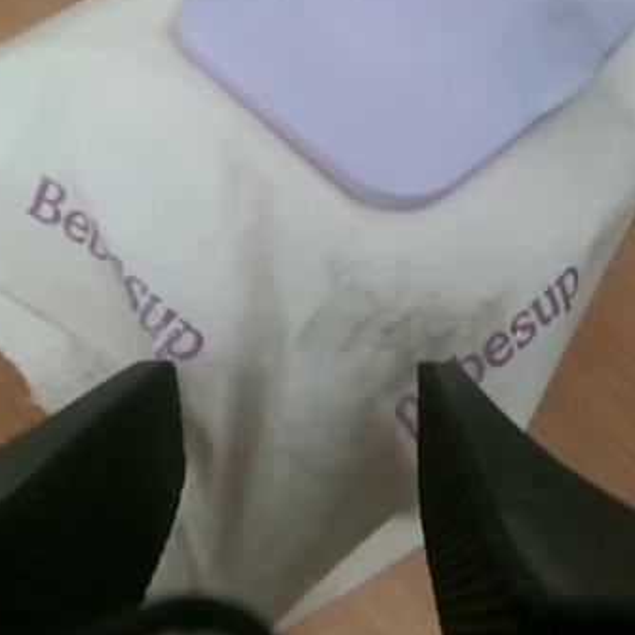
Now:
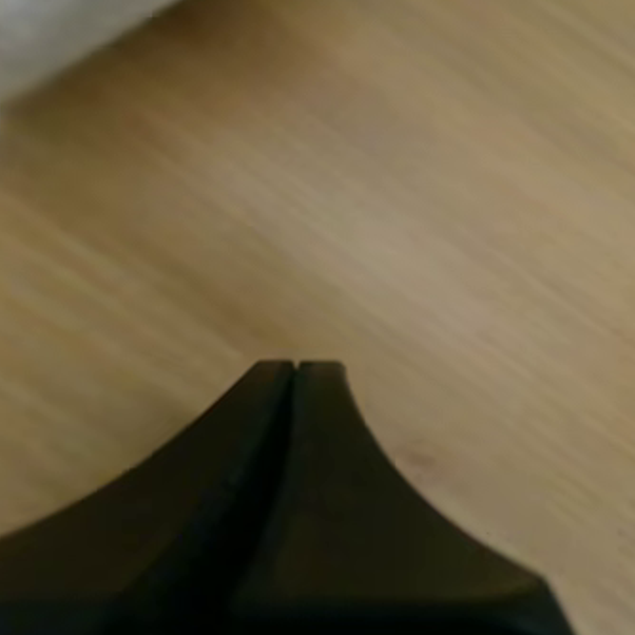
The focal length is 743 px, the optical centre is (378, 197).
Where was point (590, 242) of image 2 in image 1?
out of view
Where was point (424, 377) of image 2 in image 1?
hidden
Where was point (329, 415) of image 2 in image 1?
on the gripper
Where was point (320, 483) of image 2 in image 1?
on the gripper
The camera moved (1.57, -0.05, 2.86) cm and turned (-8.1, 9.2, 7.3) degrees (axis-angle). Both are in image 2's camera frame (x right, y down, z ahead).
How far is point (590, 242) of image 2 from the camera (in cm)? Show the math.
In image 1: out of view, so can't triangulate
Depth ≈ 20.9 cm
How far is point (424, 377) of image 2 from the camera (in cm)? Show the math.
In image 1: hidden, so can't triangulate
Depth ≈ 17.3 cm
